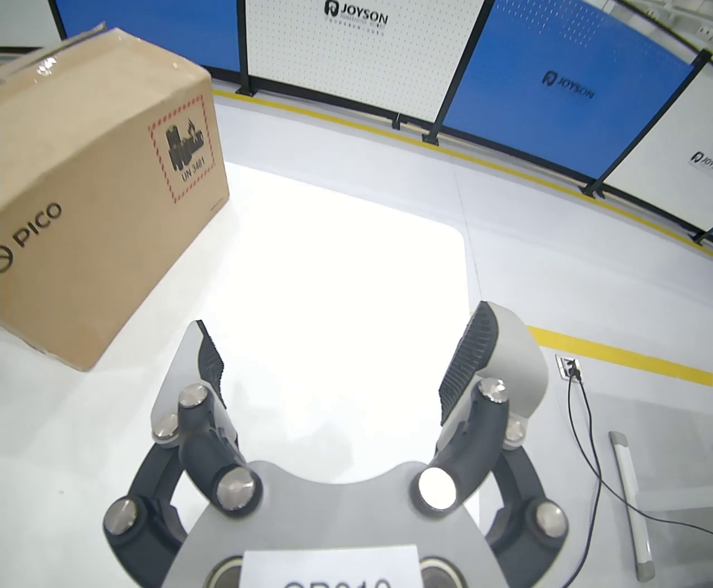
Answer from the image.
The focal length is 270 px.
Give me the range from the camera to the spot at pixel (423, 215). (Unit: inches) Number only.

60.5

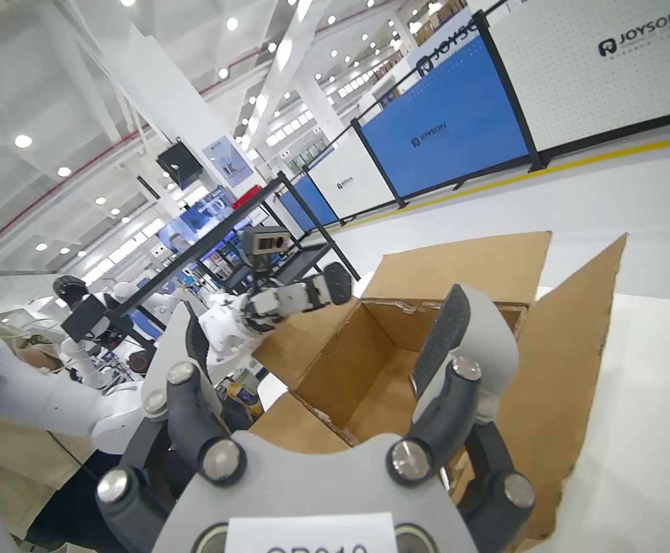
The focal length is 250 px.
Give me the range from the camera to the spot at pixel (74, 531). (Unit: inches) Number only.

22.7

